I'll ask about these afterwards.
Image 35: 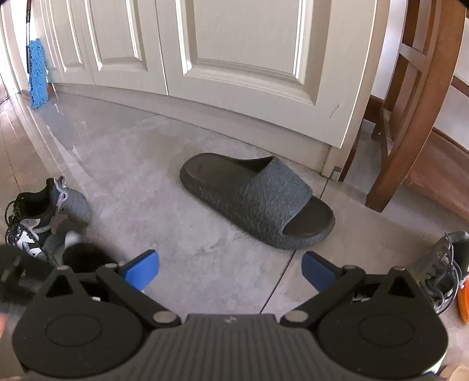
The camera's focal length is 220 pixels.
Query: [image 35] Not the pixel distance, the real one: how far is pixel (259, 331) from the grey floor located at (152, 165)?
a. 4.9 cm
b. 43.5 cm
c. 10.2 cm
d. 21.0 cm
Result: b. 43.5 cm
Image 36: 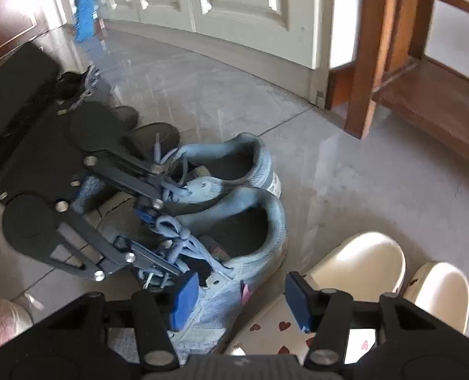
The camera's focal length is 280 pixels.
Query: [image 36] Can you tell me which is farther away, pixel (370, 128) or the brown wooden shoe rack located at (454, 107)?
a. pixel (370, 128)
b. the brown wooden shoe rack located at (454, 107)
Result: a. pixel (370, 128)
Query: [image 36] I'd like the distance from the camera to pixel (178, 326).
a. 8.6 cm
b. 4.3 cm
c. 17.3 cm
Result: a. 8.6 cm
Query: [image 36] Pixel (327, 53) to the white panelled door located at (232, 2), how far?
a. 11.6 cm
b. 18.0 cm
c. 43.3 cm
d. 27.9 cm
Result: d. 27.9 cm
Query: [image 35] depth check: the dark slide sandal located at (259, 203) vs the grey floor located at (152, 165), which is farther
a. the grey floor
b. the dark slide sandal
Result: a. the grey floor
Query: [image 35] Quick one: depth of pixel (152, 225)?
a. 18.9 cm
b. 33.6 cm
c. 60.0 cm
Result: b. 33.6 cm
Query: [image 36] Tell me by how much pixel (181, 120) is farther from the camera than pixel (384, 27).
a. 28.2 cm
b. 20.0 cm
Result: b. 20.0 cm
